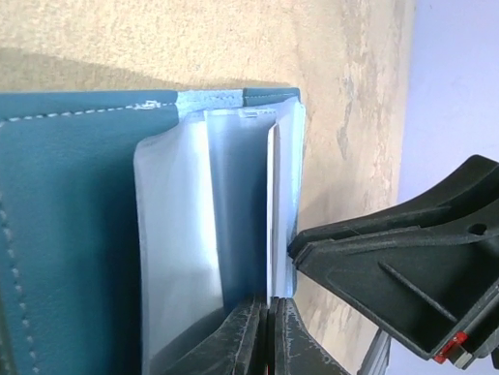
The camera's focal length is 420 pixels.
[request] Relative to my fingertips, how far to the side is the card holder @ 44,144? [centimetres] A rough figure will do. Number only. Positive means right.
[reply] -4
